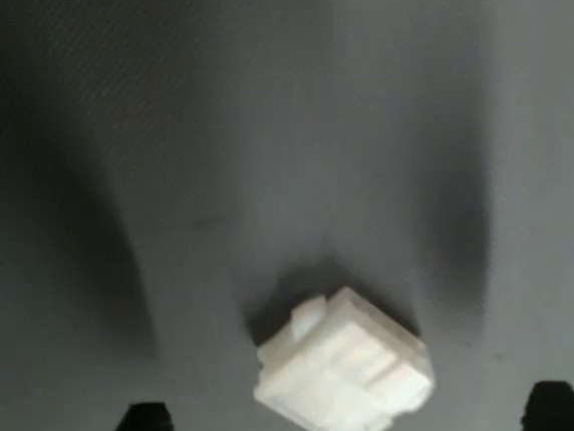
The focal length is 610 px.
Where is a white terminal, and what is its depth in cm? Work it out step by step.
Position in the image: (340, 373)
Endpoints: (282, 328), (400, 415)
Size in pixels = √((400 - 282)² + (415 - 328)²) = 147 px
Actual size ≈ 2.8 cm
Distance from the camera = focal length × actual size / size in pixels = 610 × 2.8 / 147 = 11.6 cm
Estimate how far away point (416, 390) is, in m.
0.114
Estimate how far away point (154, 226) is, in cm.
10.5
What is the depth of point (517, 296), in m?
0.119
